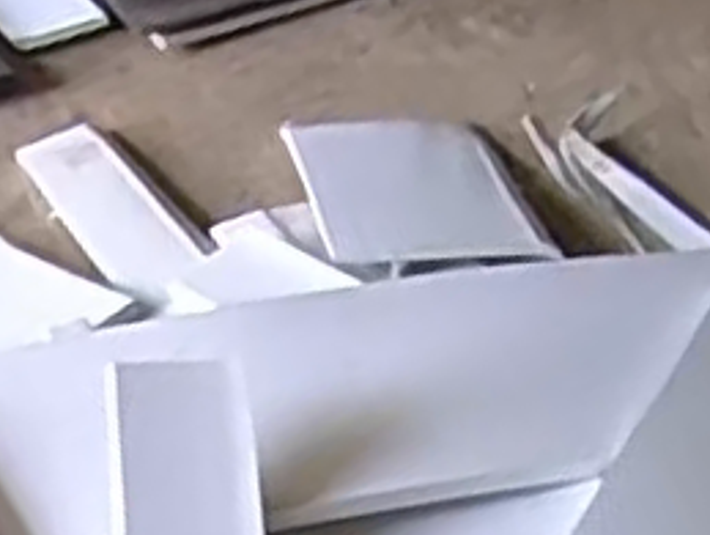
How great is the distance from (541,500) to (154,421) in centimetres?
20.0

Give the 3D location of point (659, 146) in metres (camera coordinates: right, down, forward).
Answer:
(0.230, -0.091, 1.234)

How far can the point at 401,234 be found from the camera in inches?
43.95

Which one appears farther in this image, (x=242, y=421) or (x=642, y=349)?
(x=642, y=349)

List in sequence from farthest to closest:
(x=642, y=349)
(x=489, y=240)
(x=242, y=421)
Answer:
(x=489, y=240) → (x=642, y=349) → (x=242, y=421)

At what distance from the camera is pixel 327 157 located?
1.182m

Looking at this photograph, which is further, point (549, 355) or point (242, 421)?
point (549, 355)

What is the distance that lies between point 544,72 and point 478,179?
171 mm

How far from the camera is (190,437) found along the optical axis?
0.820 m

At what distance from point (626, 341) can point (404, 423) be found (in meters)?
0.166

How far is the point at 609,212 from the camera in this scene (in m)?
1.178

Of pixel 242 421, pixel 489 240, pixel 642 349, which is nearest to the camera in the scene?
pixel 242 421

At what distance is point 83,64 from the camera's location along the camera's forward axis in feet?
4.392

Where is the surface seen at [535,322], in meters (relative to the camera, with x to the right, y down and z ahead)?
(0.111, 0.034, 1.006)

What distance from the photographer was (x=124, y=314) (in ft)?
3.453

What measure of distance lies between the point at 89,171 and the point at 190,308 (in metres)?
0.195

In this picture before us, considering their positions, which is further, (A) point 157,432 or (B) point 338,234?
(B) point 338,234

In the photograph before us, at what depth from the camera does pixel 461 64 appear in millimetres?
1328

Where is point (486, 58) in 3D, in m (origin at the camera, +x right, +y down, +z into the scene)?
(0.107, -0.169, 1.328)

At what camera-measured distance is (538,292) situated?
1050mm

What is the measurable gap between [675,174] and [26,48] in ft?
1.805

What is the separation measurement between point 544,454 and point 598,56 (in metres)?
0.547

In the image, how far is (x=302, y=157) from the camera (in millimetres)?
1181
